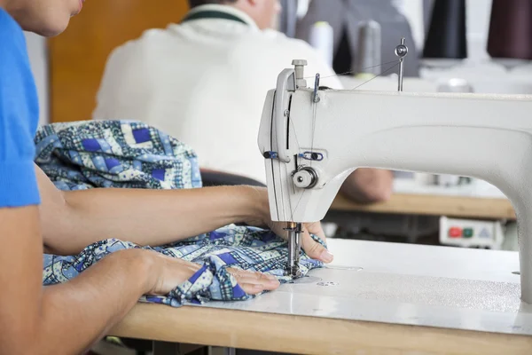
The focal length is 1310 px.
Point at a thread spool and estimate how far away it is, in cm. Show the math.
Location: (368, 50)
Edge pixels: (365, 75), (371, 20)
Apparent span = sqrt((371 - 365)^2 + (75 - 20)^2) = 55 px
Actual span: about 13.9 cm
Depth = focal length * actual span / apparent span = 1310 * 13.9 / 55 = 331.1 cm
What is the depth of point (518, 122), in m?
1.495
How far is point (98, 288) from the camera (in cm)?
138.3
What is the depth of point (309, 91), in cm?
157.3
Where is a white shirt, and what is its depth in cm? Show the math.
Location: (205, 84)
Edge pixels: (100, 88), (338, 81)
Apparent span = sqrt((338 - 100)^2 + (88 - 81)^2) = 238 px
Actual span: about 43.1 cm
Depth = focal length * actual span / apparent span = 1310 * 43.1 / 238 = 237.2 cm
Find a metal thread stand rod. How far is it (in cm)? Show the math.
Location: (401, 55)
Edge pixels: (400, 90), (402, 37)
Apparent span = sqrt((402 - 400)^2 + (90 - 37)^2) = 53 px
Actual span: about 6.4 cm
Depth = focal length * actual span / apparent span = 1310 * 6.4 / 53 = 158.2 cm
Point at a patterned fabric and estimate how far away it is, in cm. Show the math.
Location: (155, 171)
Edge pixels: (38, 131), (288, 280)
Apparent span = sqrt((288 - 38)^2 + (280 - 131)^2) = 291 px
Actual span: about 38.5 cm
Depth = focal length * actual span / apparent span = 1310 * 38.5 / 291 = 173.3 cm
